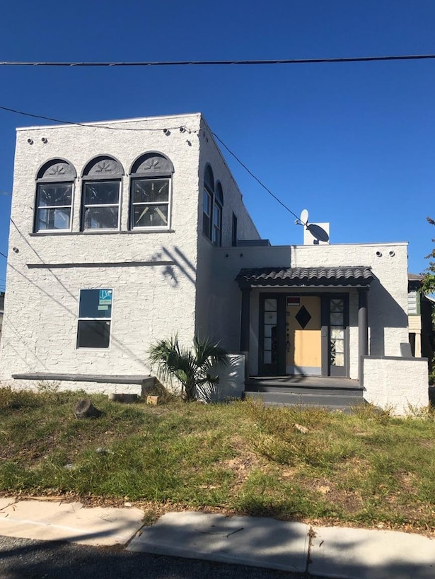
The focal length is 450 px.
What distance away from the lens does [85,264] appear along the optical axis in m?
11.5

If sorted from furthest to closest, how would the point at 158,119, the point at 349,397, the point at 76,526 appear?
1. the point at 158,119
2. the point at 349,397
3. the point at 76,526

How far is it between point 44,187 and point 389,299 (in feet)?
31.5

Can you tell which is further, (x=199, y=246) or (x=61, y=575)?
(x=199, y=246)

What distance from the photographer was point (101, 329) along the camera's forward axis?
11.3 metres

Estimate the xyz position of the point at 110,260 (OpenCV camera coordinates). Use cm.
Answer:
(-269, -73, 1140)

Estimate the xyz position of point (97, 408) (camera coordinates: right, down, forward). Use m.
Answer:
(-2.26, 2.23, 8.49)

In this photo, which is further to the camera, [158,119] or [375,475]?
[158,119]

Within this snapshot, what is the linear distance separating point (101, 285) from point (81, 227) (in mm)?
1654

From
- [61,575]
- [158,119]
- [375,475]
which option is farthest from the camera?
[158,119]

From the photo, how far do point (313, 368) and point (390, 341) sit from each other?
208 cm

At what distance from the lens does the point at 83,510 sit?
4870 mm

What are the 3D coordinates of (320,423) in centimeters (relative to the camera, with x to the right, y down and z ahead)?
(182, 237, 805)

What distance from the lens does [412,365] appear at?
9726 mm

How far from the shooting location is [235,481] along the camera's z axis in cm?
545

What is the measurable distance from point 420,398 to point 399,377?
564mm

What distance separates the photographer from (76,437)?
696 cm

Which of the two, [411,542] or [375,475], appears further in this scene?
[375,475]

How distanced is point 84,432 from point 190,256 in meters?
5.10

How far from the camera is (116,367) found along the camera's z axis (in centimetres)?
1104

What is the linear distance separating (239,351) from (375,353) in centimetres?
353

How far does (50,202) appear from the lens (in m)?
12.1

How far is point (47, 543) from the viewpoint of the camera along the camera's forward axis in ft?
13.8
